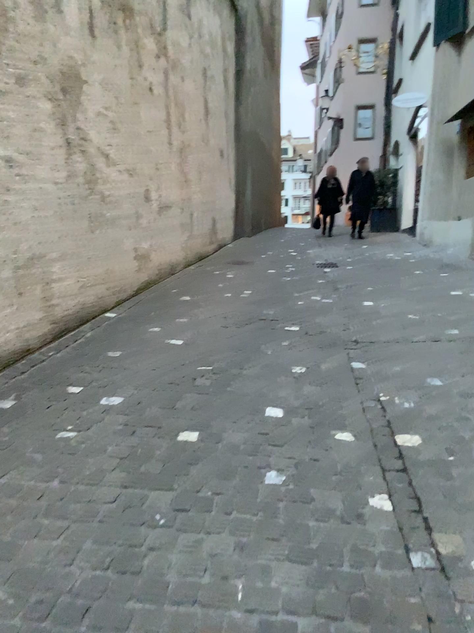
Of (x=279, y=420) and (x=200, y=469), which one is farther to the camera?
(x=279, y=420)

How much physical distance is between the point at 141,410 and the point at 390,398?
139 centimetres

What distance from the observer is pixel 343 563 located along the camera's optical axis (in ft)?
5.47

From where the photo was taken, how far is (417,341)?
3959 millimetres

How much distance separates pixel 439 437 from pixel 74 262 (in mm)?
2819

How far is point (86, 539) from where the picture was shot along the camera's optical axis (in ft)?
5.74

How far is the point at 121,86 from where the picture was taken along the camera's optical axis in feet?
15.6

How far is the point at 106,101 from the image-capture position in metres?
4.47

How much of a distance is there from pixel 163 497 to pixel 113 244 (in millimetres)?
3088

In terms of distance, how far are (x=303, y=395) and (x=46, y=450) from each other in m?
1.40

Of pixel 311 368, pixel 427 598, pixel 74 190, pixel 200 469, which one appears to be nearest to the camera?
pixel 427 598

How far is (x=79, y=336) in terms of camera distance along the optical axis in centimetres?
395

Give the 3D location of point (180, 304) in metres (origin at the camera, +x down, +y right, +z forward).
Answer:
(-0.05, -0.53, 4.95)

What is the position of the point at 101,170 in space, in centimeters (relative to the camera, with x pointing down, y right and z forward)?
(-116, -113, 438)

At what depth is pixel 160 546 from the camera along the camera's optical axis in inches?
67.9

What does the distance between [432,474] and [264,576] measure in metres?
0.95

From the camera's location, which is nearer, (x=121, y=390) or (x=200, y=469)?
(x=200, y=469)

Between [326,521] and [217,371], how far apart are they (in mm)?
1565

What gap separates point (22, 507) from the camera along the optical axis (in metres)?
1.91

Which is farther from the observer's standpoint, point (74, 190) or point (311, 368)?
point (74, 190)

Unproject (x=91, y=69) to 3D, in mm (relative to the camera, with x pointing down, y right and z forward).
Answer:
(-1937, -1168, 4219)

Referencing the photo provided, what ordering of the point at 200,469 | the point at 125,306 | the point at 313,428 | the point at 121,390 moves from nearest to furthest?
the point at 200,469 < the point at 313,428 < the point at 121,390 < the point at 125,306

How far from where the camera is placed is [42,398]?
2.86 metres
